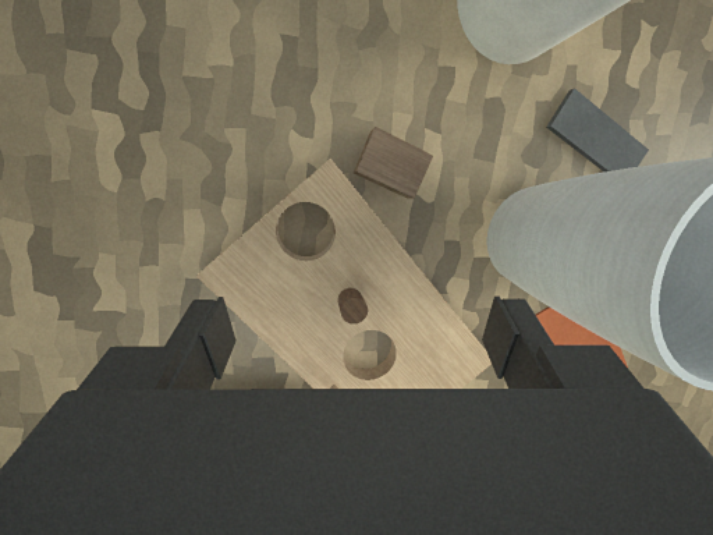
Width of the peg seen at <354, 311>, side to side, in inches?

0.7 inches

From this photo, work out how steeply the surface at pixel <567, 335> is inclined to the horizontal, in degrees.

0 degrees

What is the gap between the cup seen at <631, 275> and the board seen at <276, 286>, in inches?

1.8 inches

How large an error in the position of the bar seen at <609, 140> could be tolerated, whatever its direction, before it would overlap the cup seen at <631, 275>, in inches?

1.2 inches

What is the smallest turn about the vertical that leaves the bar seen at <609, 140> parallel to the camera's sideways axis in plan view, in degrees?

30 degrees

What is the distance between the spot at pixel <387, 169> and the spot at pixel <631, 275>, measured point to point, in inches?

5.6 inches

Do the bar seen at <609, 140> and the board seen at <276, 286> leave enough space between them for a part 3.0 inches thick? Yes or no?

yes

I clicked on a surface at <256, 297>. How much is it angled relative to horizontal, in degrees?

0 degrees

